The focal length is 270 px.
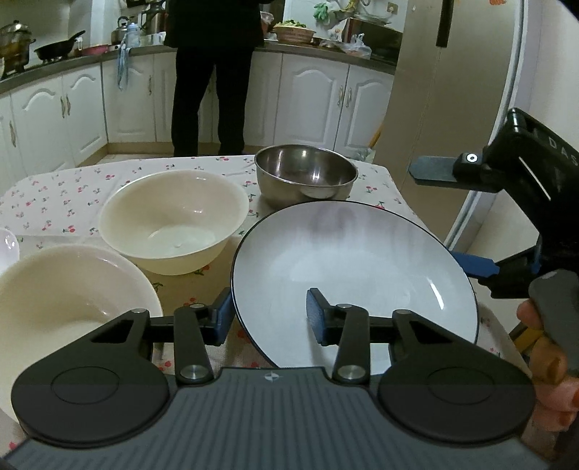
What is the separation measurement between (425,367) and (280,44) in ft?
4.859

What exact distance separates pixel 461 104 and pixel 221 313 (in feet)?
2.286

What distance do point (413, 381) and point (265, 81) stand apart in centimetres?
149.2

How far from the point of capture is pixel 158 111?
1.371 meters

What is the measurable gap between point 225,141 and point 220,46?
48.7 cm

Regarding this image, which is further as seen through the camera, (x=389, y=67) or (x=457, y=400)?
(x=389, y=67)

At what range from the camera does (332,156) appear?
0.325 m

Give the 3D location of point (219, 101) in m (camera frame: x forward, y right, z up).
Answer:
(1.180, -0.277, 0.614)

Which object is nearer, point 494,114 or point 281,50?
point 494,114

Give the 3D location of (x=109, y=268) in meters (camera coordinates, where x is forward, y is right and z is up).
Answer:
(0.167, -0.122, -0.028)

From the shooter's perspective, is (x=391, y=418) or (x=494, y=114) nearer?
(x=391, y=418)

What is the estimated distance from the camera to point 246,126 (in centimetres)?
144.8

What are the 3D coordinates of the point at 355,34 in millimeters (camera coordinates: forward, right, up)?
(1195, 448, 1109)

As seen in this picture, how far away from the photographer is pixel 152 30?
129.9 centimetres

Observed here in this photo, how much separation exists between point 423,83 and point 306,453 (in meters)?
0.936

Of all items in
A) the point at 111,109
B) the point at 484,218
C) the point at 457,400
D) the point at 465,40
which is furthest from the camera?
the point at 111,109

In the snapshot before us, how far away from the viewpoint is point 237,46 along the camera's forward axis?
3.239 ft

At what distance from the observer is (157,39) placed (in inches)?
48.16

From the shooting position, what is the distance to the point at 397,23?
1311mm

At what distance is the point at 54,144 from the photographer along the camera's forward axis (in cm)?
95.1

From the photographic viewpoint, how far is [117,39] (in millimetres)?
1233

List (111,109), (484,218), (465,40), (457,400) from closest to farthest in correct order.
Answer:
(457,400)
(484,218)
(465,40)
(111,109)

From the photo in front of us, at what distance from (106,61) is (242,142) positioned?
41.20 inches
